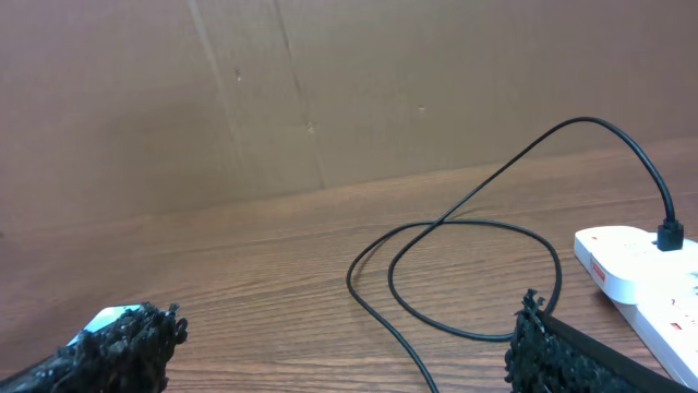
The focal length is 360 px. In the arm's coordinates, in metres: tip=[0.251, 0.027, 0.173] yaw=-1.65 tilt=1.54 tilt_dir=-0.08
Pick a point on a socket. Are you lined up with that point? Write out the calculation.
Socket: pixel (645, 273)
Going straight down, the gripper lands: below the image
Offset right in the image ~ 0.192 m
Offset up in the image ~ 0.135 m
Image right, in the arm's axes = (cos(yaw), sin(yaw)) = (cos(-1.65), sin(-1.65)) = (-0.079, -0.997)
Image up, in the arm's axes = (-sin(yaw), cos(yaw)) = (0.997, -0.079)
Move = offset right * image right + offset up * image up = 0.192 * (-0.079, -0.997) + 0.135 * (0.997, -0.079) = (0.119, -0.202) m
Target = tip + move = (0.251, 0.027) + (0.119, -0.202) = (0.370, -0.175) m
Distance to move = sqrt(0.119**2 + (-0.202)**2) = 0.234 m
Lined up (within 0.02 m)? 0.234 >= 0.02, so no
